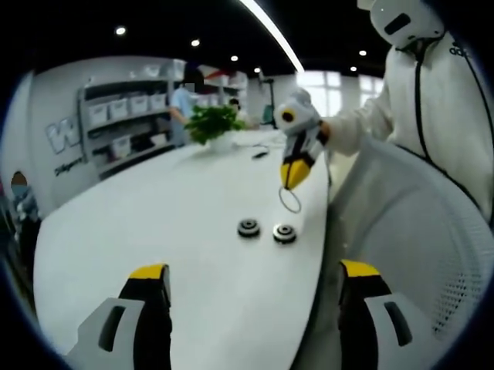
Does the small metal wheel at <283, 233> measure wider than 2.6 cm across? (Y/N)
Y.
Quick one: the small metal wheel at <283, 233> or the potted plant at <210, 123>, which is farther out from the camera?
The potted plant.
